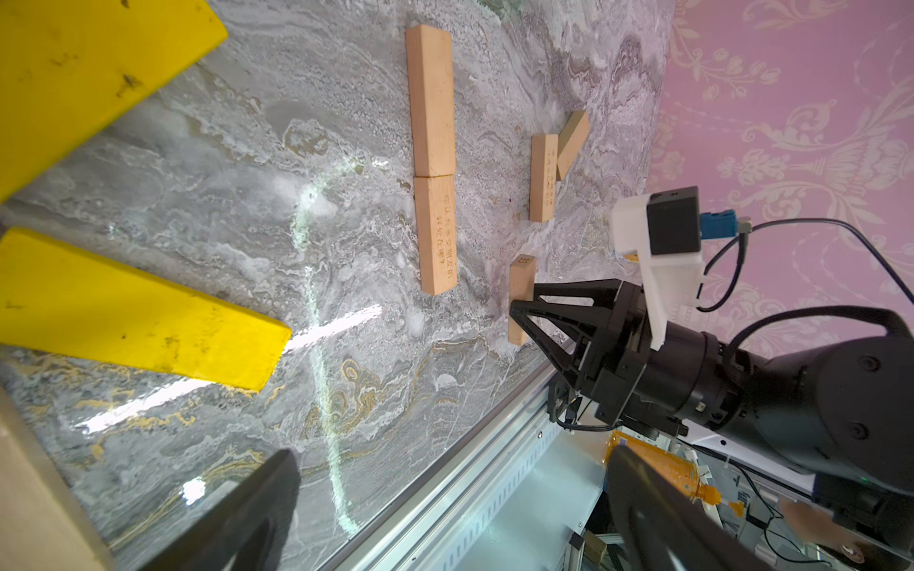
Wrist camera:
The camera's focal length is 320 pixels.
<question>What is the distance that the fingertips are from the tan wooden building block at (576, 129)? (in cm) Tell me briefly.</question>
<answer>My estimate: 33.0 centimetres.</answer>
<question>The plain wooden bar at (544, 147) — how far ahead of the fingertips along the approach axis? (in cm) Tell me briefly.</question>
<answer>Still 24.9 centimetres.</answer>
<question>Please estimate the fingertips' distance from the tan wood building block at (430, 56). (in cm) Tell me briefly.</question>
<answer>approx 19.0 centimetres</answer>
<question>Figure out whether the plain wooden bar at (544, 147) lies left or right of the hand. Tell me briefly.</question>
<answer>For the plain wooden bar at (544, 147), it's right.</answer>
